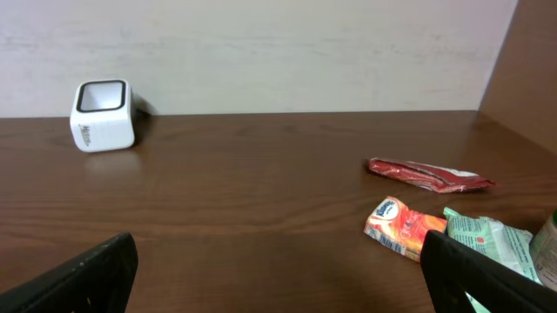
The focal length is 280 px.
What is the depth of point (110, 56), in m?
0.534
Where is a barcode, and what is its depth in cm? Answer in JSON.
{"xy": [387, 243], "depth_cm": 30.7}
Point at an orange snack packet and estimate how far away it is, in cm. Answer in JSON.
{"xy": [397, 225], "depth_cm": 30.6}
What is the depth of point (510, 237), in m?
0.278
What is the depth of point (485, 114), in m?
0.651
